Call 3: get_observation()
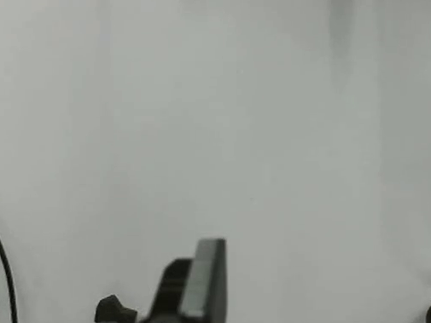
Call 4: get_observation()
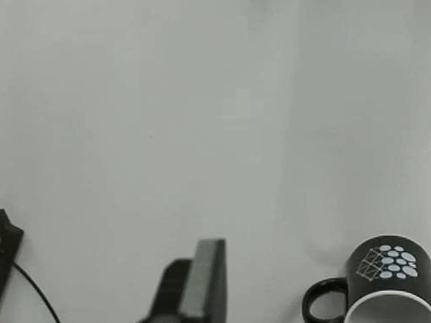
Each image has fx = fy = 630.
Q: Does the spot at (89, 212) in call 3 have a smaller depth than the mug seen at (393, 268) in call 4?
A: no
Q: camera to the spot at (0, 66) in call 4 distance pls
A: 636 mm
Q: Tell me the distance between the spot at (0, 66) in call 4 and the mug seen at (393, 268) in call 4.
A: 420 mm
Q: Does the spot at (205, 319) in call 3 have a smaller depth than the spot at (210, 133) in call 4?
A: yes
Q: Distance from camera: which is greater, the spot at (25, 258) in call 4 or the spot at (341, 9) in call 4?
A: the spot at (25, 258) in call 4
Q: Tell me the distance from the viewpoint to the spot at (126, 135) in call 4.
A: 628 mm
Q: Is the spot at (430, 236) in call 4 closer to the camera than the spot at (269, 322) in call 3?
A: yes
